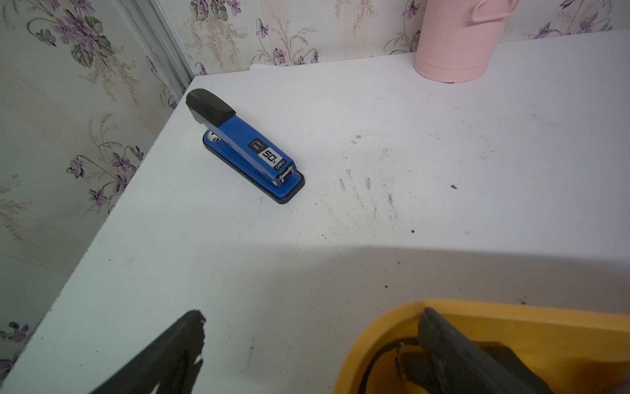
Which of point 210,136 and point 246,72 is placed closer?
point 210,136

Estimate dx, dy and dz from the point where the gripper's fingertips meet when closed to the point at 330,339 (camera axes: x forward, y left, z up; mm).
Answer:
(55, -12, -42)

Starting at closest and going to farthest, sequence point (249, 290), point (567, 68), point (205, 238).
point (249, 290)
point (205, 238)
point (567, 68)

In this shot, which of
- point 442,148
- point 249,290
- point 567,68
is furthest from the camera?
point 567,68

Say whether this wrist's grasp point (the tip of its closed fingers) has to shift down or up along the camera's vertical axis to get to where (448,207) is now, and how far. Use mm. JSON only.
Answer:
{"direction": "up", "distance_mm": 40}

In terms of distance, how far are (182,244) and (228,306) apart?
7.8 centimetres

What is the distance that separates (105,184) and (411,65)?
1.495ft

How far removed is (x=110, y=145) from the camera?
0.306 metres

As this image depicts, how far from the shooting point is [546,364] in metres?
0.123

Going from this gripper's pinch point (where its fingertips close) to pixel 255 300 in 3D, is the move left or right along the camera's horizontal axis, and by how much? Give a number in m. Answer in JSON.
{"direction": "left", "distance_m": 0.044}

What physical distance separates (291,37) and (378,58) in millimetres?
149

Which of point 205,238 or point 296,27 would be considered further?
point 296,27

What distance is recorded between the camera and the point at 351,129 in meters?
0.263

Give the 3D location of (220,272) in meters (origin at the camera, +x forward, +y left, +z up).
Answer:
(0.187, 0.077, -0.062)

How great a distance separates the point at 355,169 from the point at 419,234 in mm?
84

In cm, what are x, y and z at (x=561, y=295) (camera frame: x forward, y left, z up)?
(14.5, -16.5, -6.3)

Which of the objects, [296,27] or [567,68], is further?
[296,27]

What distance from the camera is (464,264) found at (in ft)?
0.539

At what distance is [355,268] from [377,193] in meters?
0.072

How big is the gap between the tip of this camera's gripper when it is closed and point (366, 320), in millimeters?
76

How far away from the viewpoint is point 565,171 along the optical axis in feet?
0.637

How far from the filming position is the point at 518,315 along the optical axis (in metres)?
0.088

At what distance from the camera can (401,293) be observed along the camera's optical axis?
0.159 meters

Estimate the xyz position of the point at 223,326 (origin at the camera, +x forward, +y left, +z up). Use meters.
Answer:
(0.164, 0.066, -0.092)

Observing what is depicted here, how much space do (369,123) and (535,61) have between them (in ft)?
0.786

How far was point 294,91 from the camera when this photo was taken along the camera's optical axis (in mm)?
326

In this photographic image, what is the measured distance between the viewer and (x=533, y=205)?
0.182 metres
